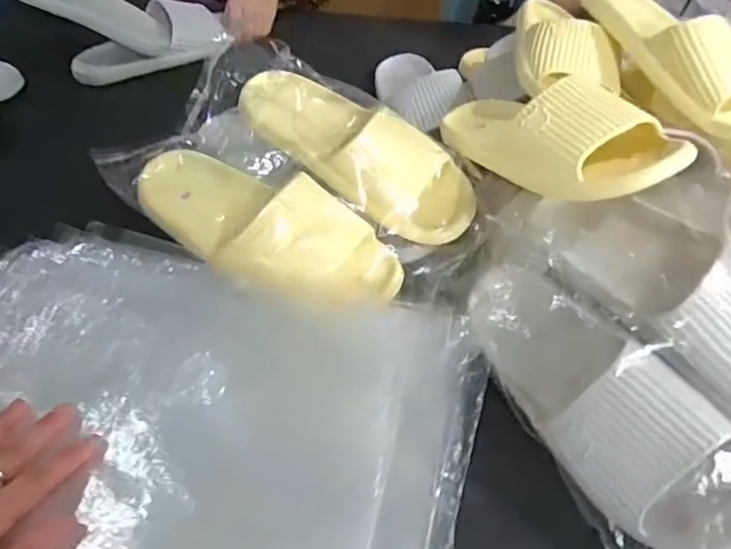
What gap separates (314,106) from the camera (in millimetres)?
596

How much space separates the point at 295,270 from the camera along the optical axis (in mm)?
508

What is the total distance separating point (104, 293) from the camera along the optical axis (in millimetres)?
515

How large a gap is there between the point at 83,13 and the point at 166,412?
0.633 metres

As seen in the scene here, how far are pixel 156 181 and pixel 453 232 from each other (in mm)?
288

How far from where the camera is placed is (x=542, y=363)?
0.483 m

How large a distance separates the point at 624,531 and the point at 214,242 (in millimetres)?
389

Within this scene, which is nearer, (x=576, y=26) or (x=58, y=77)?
(x=576, y=26)

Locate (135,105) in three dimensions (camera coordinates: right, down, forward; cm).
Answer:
(-36.9, -27.2, 92.4)

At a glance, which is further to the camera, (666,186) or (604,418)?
(666,186)

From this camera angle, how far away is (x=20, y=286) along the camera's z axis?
1.712 feet

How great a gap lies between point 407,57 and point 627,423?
0.564 meters

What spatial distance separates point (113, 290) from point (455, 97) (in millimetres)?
436

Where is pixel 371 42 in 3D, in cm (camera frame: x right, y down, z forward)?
(1.1, -42.6, 104.7)

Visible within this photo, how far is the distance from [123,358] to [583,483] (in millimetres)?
364

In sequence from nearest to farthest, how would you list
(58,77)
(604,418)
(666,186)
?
(604,418), (666,186), (58,77)

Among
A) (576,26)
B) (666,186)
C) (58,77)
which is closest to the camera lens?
(666,186)

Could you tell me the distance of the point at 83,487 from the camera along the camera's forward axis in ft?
1.403

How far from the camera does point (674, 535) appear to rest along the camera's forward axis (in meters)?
0.385

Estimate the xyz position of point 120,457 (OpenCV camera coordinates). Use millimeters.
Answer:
(-177, 131, 438)

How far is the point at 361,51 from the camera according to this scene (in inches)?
41.18

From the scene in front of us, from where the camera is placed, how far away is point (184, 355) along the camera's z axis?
0.489m

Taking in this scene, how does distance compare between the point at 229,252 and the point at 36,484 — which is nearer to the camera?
the point at 36,484
